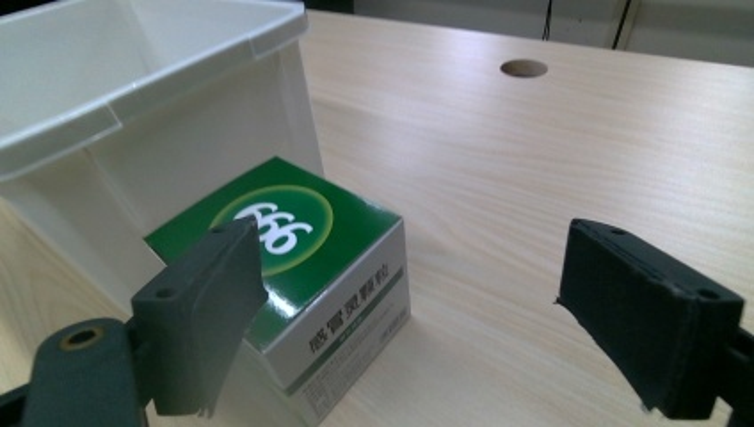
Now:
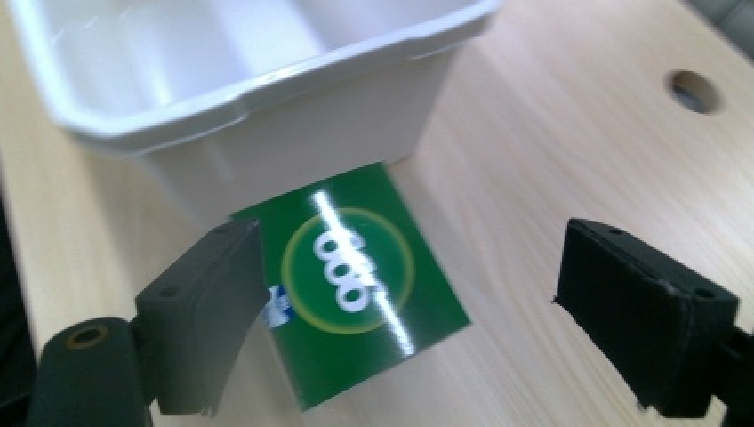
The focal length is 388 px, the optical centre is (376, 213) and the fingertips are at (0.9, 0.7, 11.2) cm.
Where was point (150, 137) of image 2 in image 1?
[31, 151]
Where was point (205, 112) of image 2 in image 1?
[83, 117]
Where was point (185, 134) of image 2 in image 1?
[68, 144]
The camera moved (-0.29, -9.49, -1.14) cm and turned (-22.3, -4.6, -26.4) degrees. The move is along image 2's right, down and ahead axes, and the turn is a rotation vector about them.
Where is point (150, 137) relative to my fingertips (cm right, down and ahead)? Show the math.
In image 1: (31, 151)
Lens distortion: small
Without the rotation = (31, 151) rotated by (22.3, 4.6, 26.4) degrees = (118, -187)
Shift in y = -187 - 137 = -324 px
Pixels from centre = -187 - 213 = -400 px
Depth = (focal length * move down - pixels from centre * move ahead) / shift = (388 * (-9.49) - (-400) * (-1.14)) / (-324) = (-3682.12 - 456) / (-324) = -4138.12 / (-324) = 12.8 cm
Right of the camera = (x - centre x) * depth / focal length = (150 - 376) * 12.8 / 388 = -7.5 cm
Down from the camera = (y - centre y) * depth / focal length = (137 - 213) * 12.8 / 388 = -2.5 cm
From the fingertips = (right, down, depth) - fingertips = (-7.5, -2.5, 12.8) - (0.9, 0.7, 11.2) = (-8.4, -3.2, 1.6) cm
Would closing now pinch that exact spot? no
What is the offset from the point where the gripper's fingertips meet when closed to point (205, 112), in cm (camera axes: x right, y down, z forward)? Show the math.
In image 1: (83, 117)
Lens distortion: small
Without the rotation = (83, 117) rotated by (22.3, 4.6, 26.4) degrees = (182, -208)
Shift in y = -208 - 112 = -320 px
Pixels from centre = -208 - 213 = -421 px
Depth = (focal length * move down - pixels from centre * move ahead) / shift = (388 * (-9.49) - (-421) * (-1.14)) / (-320) = (-3682.12 - 479.94) / (-320) = -4162.06 / (-320) = 13.0 cm
Right of the camera = (x - centre x) * depth / focal length = (205 - 376) * 13.0 / 388 = -5.7 cm
Down from the camera = (y - centre y) * depth / focal length = (112 - 213) * 13.0 / 388 = -3.4 cm
From the fingertips = (right, down, depth) - fingertips = (-5.7, -3.4, 13.0) - (0.9, 0.7, 11.2) = (-6.6, -4.1, 1.8) cm
Would closing now pinch that exact spot? no
